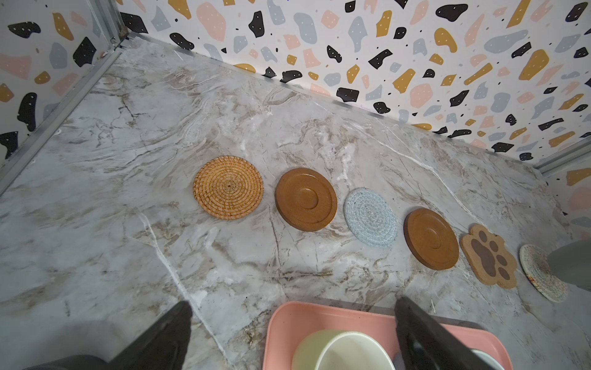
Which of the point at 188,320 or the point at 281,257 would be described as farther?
the point at 281,257

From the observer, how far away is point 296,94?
0.479 metres

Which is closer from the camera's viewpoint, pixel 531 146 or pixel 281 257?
pixel 281 257

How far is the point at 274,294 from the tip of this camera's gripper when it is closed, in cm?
20.7

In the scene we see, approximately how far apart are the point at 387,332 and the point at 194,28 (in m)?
0.631

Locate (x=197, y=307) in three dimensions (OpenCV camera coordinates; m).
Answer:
(-0.117, 0.130, 0.256)

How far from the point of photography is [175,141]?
0.347 meters

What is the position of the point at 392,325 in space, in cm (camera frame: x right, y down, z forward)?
(14.8, 17.7, 30.3)

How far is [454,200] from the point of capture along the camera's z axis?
1.515 ft

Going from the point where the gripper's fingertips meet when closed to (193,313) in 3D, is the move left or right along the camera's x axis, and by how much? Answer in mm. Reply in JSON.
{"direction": "left", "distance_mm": 120}

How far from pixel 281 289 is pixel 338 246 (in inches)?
4.47

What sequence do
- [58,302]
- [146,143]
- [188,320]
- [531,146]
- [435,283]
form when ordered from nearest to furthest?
[188,320] < [58,302] < [146,143] < [435,283] < [531,146]

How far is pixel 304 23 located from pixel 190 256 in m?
0.448

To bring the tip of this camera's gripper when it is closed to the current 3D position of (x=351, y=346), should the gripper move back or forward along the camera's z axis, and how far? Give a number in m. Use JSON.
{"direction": "forward", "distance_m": 0.118}

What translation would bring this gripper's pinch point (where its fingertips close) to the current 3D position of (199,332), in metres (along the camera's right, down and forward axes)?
(-0.109, 0.101, 0.152)

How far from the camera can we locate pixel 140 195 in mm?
296

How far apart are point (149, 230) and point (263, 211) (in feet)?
0.514

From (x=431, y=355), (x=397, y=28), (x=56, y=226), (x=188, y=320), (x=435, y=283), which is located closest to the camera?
(x=431, y=355)

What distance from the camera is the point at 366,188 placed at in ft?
1.349

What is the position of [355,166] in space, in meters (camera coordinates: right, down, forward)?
(0.133, -0.055, 0.429)

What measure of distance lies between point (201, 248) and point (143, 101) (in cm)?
27.3

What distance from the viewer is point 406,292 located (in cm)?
33.6

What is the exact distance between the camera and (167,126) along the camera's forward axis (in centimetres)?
35.5

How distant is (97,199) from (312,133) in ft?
1.206

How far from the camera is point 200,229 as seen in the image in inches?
11.69

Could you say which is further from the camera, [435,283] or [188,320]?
[435,283]

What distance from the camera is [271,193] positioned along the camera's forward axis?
13.83 inches
